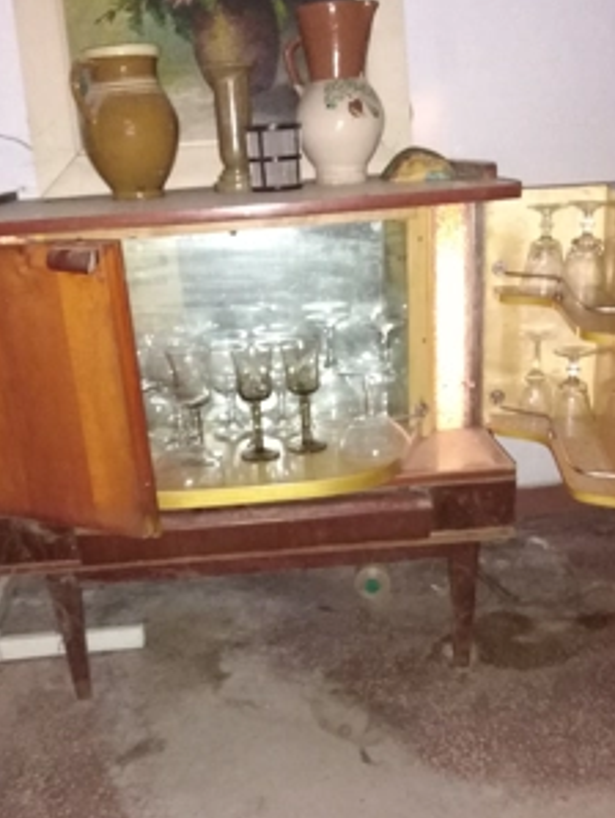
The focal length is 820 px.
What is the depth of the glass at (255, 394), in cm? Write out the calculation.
Endpoints: (250, 345), (261, 463)
Actual span ≈ 18.7 cm
Span in pixels = √((261 − 250)² + (463 − 345)²) = 119 px
Depth = focal length × actual span / span in pixels = 820 × 18.7 / 119 = 128.9 cm
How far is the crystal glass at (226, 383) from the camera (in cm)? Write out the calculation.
Endpoints: (224, 337), (228, 442)
Actual span ≈ 17.9 cm
Span in pixels = √((228 − 224)² + (442 − 337)²) = 105 px
Depth = focal length × actual span / span in pixels = 820 × 17.9 / 105 = 139.8 cm
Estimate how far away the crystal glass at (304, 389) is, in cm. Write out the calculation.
Endpoints: (298, 334), (307, 454)
Actual span ≈ 19.5 cm
Span in pixels = √((307 − 298)² + (454 − 334)²) = 120 px
Depth = focal length × actual span / span in pixels = 820 × 19.5 / 120 = 133.2 cm
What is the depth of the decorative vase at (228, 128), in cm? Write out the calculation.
Endpoints: (230, 63), (234, 193)
Actual span ≈ 22.1 cm
Span in pixels = √((234 − 230)² + (193 − 63)²) = 130 px
Depth = focal length × actual span / span in pixels = 820 × 22.1 / 130 = 139.4 cm
